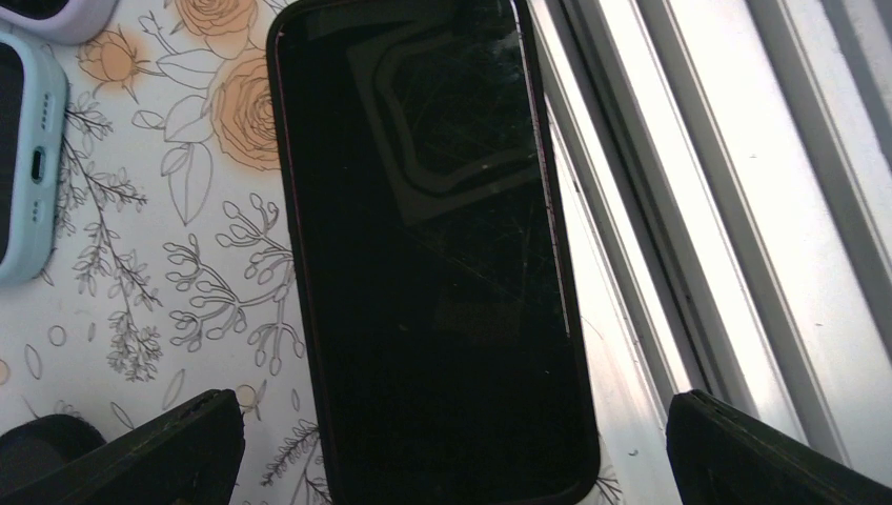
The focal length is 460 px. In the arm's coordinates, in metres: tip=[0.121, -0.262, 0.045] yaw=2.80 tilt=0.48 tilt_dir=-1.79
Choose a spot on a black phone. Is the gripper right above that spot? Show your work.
Black phone: pixel (441, 310)
Spot straight below the gripper: (463, 380)
Error right in the image ~ -0.007 m
Error up in the image ~ 0.019 m
Image right, in the arm's axes = (cos(yaw), sin(yaw)) = (cos(2.80), sin(2.80)) = (-0.942, 0.335)
Image up, in the arm's axes = (-sin(yaw), cos(yaw)) = (-0.335, -0.942)
Move = error right * image right + error up * image up = -0.007 * (-0.942, 0.335) + 0.019 * (-0.335, -0.942) = (0.000, -0.020) m
Target = tip + move = (0.121, -0.262) + (0.000, -0.020) = (0.121, -0.282) m
Distance to move = sqrt(0.000**2 + (-0.020)**2) = 0.02000 m
Lined up (within 0.02 m)? 0.02000 >= 0.02, so no
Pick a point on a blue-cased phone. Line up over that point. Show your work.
Blue-cased phone: pixel (32, 76)
Spot straight below the gripper: (463, 380)
Error right in the image ~ -0.126 m
Error up in the image ~ 0.088 m
Image right, in the arm's axes = (cos(yaw), sin(yaw)) = (cos(2.80), sin(2.80)) = (-0.942, 0.335)
Image up, in the arm's axes = (-sin(yaw), cos(yaw)) = (-0.335, -0.942)
Move = error right * image right + error up * image up = -0.126 * (-0.942, 0.335) + 0.088 * (-0.335, -0.942) = (0.089, -0.125) m
Target = tip + move = (0.121, -0.262) + (0.089, -0.125) = (0.210, -0.387) m
Distance to move = sqrt(0.089**2 + (-0.125)**2) = 0.153 m
Lined up to begin with (within 0.02 m)? 0.153 >= 0.02, so no
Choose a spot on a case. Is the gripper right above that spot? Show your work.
Case: pixel (76, 23)
Spot straight below the gripper: (463, 380)
Error right in the image ~ -0.117 m
Error up in the image ~ 0.106 m
Image right, in the arm's axes = (cos(yaw), sin(yaw)) = (cos(2.80), sin(2.80)) = (-0.942, 0.335)
Image up, in the arm's axes = (-sin(yaw), cos(yaw)) = (-0.335, -0.942)
Move = error right * image right + error up * image up = -0.117 * (-0.942, 0.335) + 0.106 * (-0.335, -0.942) = (0.075, -0.139) m
Target = tip + move = (0.121, -0.262) + (0.075, -0.139) = (0.196, -0.401) m
Distance to move = sqrt(0.075**2 + (-0.139)**2) = 0.158 m
Lined up (within 0.02 m)? 0.158 >= 0.02, so no
